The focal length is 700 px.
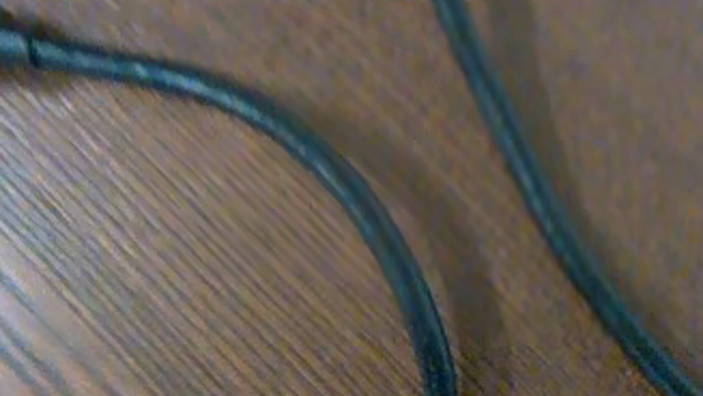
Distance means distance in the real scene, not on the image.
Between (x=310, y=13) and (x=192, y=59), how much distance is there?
25mm

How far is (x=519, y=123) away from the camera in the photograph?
5.24 inches

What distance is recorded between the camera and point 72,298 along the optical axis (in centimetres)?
13.3

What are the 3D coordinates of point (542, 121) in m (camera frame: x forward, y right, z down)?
(0.133, 0.037, -0.015)

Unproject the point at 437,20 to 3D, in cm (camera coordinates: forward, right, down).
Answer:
(13.8, 1.7, -3.4)

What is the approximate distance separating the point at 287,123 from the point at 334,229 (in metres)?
0.02

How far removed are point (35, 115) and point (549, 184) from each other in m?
0.10

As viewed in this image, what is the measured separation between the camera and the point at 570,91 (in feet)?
0.44

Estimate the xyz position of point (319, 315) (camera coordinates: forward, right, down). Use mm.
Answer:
(128, -6, 22)

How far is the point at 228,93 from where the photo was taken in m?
0.14

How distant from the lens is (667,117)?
0.429 ft

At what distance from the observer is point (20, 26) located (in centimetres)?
14.4

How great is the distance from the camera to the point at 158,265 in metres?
0.13

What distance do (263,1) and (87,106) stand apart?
0.04m

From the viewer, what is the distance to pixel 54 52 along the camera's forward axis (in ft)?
0.46

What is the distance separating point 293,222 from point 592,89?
0.06 m

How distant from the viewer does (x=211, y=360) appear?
128 millimetres

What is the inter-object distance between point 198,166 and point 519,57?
6.5 cm
